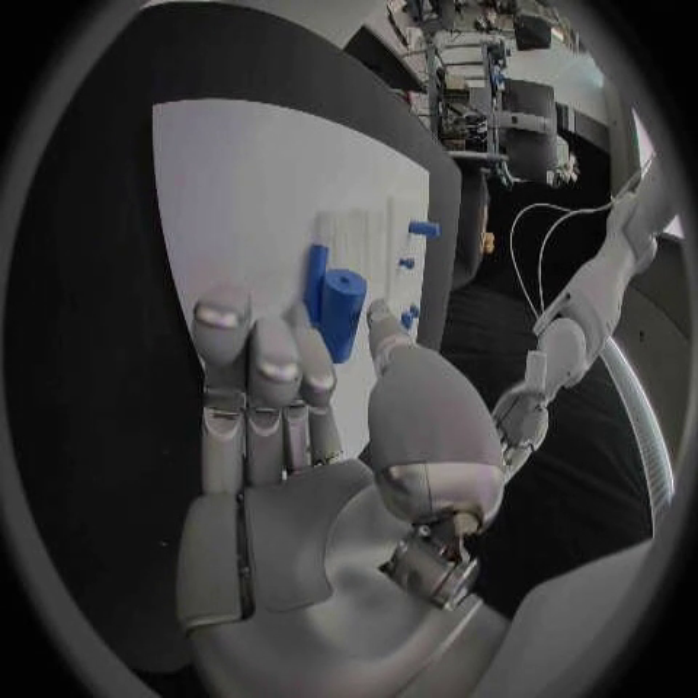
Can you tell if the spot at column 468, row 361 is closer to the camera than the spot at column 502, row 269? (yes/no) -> Yes
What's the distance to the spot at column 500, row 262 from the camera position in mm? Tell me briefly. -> Estimated at 2262 mm.
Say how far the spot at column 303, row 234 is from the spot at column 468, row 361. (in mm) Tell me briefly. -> About 1537 mm.
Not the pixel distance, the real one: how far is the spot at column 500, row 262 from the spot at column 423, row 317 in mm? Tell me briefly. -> About 2961 mm.
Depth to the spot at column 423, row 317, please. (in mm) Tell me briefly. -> About 460 mm from the camera.
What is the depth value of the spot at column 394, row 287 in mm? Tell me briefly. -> Roughly 268 mm from the viewpoint.
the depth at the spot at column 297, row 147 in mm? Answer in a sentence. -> Its depth is about 109 mm.
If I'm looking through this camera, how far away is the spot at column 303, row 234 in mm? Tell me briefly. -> Around 138 mm.
